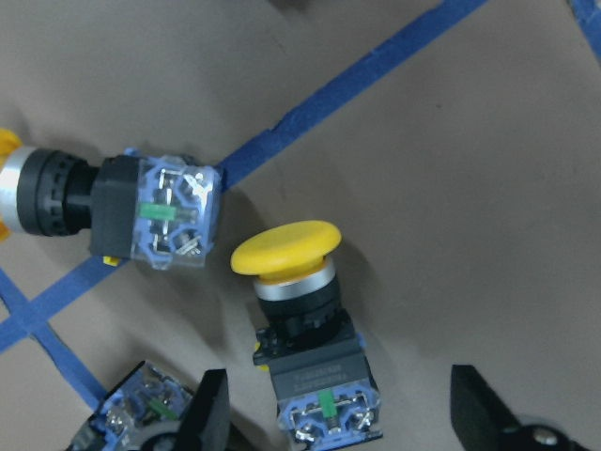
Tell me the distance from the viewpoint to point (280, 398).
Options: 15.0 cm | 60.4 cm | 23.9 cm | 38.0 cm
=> 15.0 cm
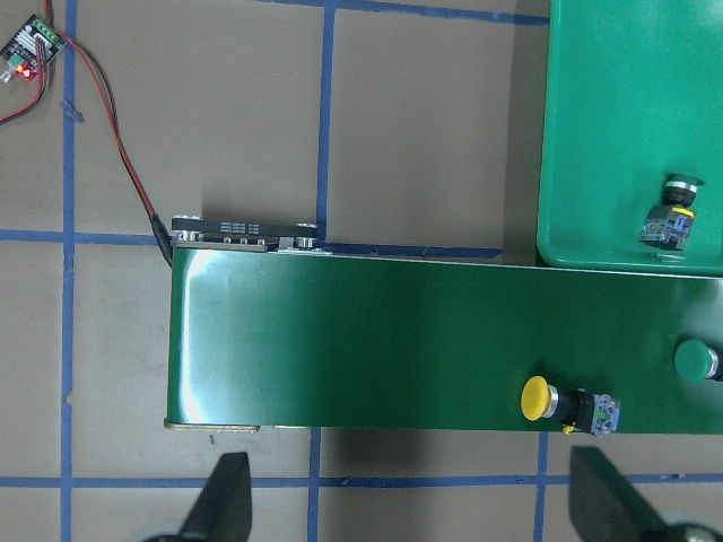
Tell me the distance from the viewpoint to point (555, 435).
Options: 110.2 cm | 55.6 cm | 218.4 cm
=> 55.6 cm
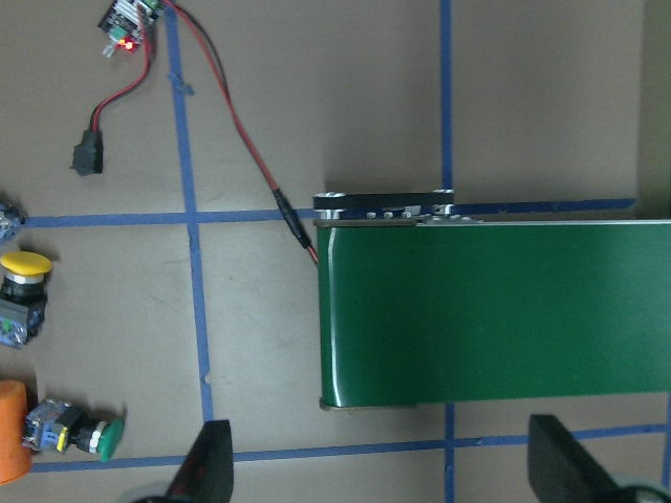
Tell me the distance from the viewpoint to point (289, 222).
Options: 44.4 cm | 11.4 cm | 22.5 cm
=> 44.4 cm
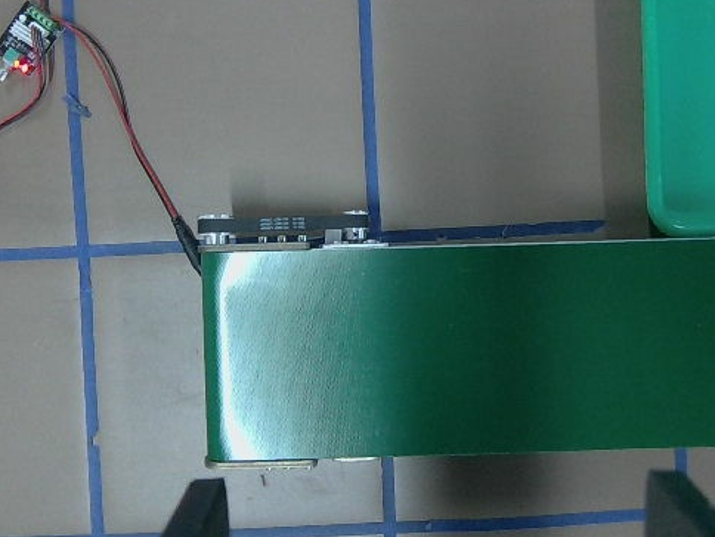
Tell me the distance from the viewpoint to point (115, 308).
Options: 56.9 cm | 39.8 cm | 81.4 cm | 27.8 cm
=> 56.9 cm
